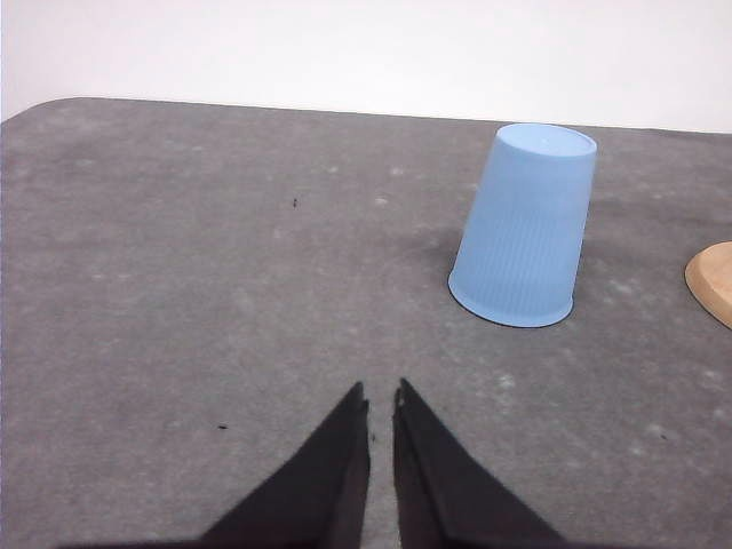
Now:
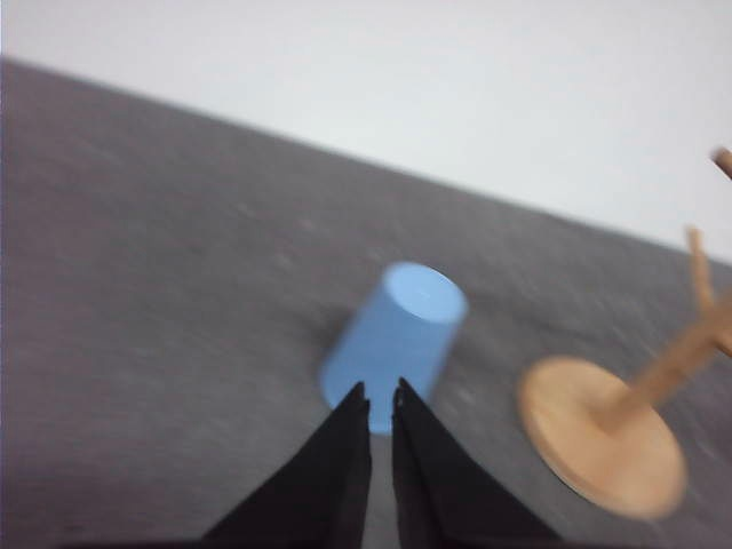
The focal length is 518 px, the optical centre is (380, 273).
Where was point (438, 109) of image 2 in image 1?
[509, 44]
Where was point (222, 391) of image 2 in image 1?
[341, 306]
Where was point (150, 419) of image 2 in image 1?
[271, 334]
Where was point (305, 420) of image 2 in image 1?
[438, 322]
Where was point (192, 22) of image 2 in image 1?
[252, 20]
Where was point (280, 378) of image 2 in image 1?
[400, 290]
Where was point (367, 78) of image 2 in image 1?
[429, 31]
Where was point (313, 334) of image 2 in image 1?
[427, 253]
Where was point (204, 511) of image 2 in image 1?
hidden
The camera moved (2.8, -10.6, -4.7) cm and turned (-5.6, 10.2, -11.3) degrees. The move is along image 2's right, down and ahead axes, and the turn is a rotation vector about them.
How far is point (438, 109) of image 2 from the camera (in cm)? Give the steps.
Match in image 1: (509, 44)
Lens distortion: small
With the camera's turn undone = (509, 44) rotated by (5.6, -10.2, 11.3) degrees = (466, 12)
Disparity in y = 12 − 109 = -97 px
Pixels from centre = 12 − 273 = -261 px
Depth = (focal length × move down − pixels from centre × move ahead) ÷ disparity = (518 × (-10.6) − (-261) × (-4.7)) ÷ (-97) = (-5490.8 − 1226.7) ÷ (-97) = -6717.5 ÷ (-97) = 69.3 cm
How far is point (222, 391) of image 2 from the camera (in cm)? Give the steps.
Match in image 1: (341, 306)
Lens distortion: small
With the camera's turn undone = (341, 306) rotated by (5.6, -10.2, 11.3) degrees = (246, 238)
Disparity in y = 238 − 391 = -153 px
Pixels from centre = 238 − 273 = -35 px
Depth = (focal length × move down − pixels from centre × move ahead) ÷ disparity = (518 × (-10.6) − (-35) × (-4.7)) ÷ (-153) = (-5490.8 − 164.5) ÷ (-153) = -5655.3 ÷ (-153) = 37.0 cm
